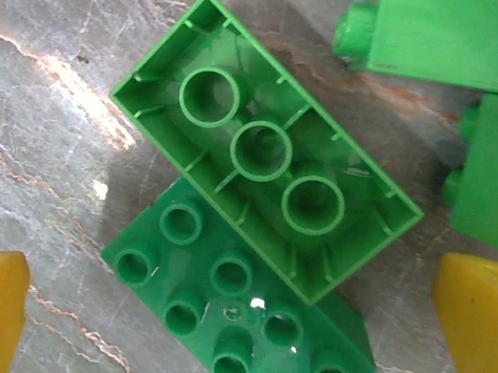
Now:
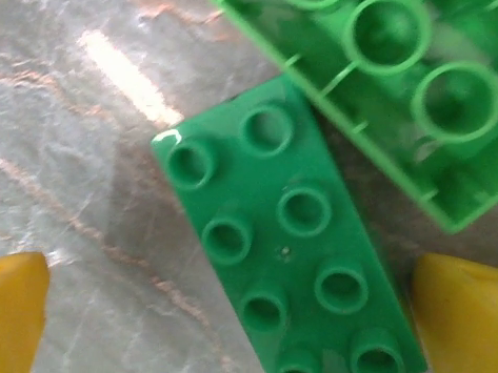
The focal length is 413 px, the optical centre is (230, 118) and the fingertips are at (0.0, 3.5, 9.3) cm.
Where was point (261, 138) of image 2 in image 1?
[180, 227]
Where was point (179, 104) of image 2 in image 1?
[108, 180]
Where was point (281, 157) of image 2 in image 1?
[198, 240]
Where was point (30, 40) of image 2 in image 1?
out of view
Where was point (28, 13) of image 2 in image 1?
out of view
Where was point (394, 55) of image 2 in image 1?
[272, 162]
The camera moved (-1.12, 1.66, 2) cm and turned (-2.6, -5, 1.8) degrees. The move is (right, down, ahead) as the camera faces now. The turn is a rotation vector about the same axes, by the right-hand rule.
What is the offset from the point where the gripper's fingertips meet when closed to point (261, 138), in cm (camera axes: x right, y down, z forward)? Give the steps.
Same point in image 1: (180, 227)
Lens distortion: small
Without the rotation = (180, 227) rotated by (2.6, 5, -1.8) degrees = (220, 207)
Shift in y = 207 - 138 = 69 px
Pixels from centre = 207 - 118 = 89 px
Depth = (focal length * move down - pixels from centre * move ahead) / shift = (413 * 1.66 - 89 * 2) / 69 = (685.58 - 178) / 69 = 507.58 / 69 = 7.4 cm
Right of the camera = (x - centre x) * depth / focal length = (261 - 230) * 7.4 / 413 = 0.6 cm
Down from the camera = (y - centre y) * depth / focal length = (138 - 118) * 7.4 / 413 = 0.4 cm
Offset = (right, down, depth) - fingertips = (0.6, 0.4, 7.4) - (0.0, 3.5, 9.3) = (0.6, -3.1, -1.9) cm
Between the fingers? no
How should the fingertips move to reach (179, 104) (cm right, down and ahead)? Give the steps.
Same point in image 1: (108, 180)
Lens distortion: small
Without the rotation = (108, 180) rotated by (2.6, 5, -1.8) degrees = (149, 163)
Shift in y = 163 - 104 = 59 px
Pixels from centre = 163 - 118 = 45 px
Depth = (focal length * move down - pixels from centre * move ahead) / shift = (413 * 1.66 - 45 * 2) / 59 = (685.58 - 90) / 59 = 595.58 / 59 = 10.1 cm
Right of the camera = (x - centre x) * depth / focal length = (179 - 230) * 10.1 / 413 = -1.2 cm
Down from the camera = (y - centre y) * depth / focal length = (104 - 118) * 10.1 / 413 = -0.3 cm
Offset = (right, down, depth) - fingertips = (-1.2, -0.3, 10.1) - (0.0, 3.5, 9.3) = (-1.2, -3.8, 0.8) cm
Between the fingers? no
